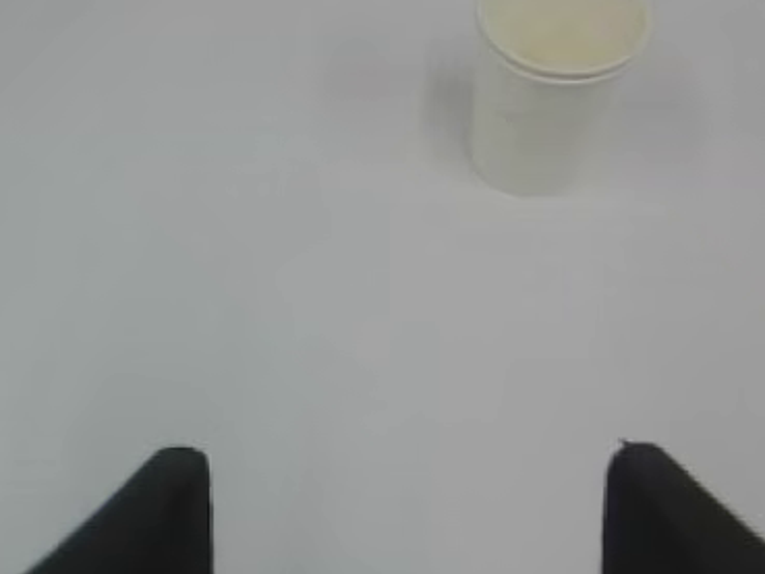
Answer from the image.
How far apart are the fingertips and the paper cup? Report lengths in inches. Round it. Leave out the unit.
14
